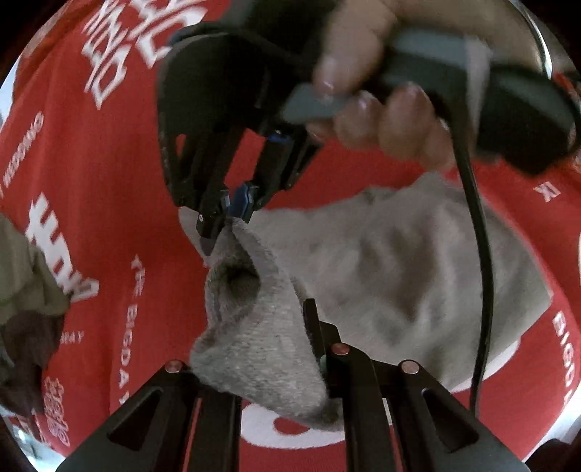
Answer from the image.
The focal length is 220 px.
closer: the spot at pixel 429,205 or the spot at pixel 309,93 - the spot at pixel 309,93
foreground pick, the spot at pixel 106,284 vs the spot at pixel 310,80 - the spot at pixel 310,80
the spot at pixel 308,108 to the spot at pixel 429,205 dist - 0.251 metres
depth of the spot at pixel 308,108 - 0.070 metres
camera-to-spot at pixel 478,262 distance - 0.185 metres
